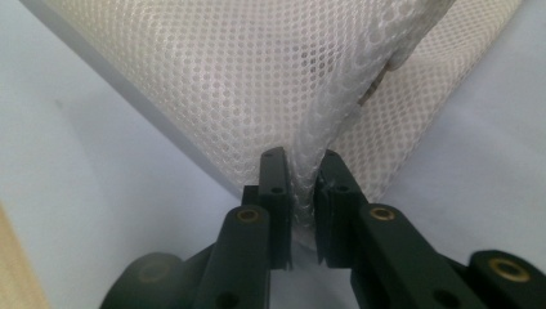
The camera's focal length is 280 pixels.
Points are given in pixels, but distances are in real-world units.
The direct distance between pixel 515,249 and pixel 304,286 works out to 99 millimeters.
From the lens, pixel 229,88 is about 124 millimeters away.
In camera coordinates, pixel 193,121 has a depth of 120 millimeters.
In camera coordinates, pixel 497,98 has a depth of 163 millimeters.
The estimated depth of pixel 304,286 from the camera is 120 millimeters.
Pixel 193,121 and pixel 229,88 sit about 22 millimeters from each other.
